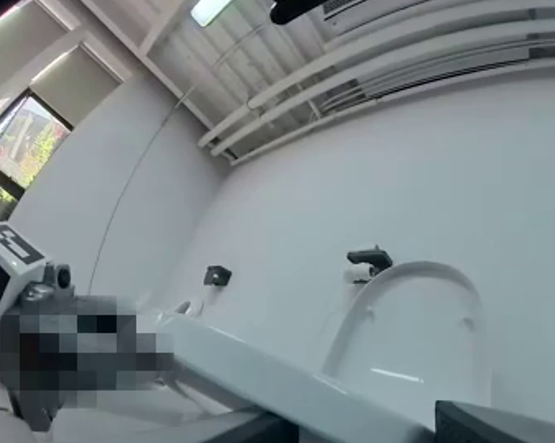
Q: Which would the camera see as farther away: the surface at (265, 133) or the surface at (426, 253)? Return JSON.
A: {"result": "surface at (265, 133)"}
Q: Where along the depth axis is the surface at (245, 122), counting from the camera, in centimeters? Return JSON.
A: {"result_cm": 262}
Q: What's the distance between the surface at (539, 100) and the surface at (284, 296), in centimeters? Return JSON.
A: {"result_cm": 178}
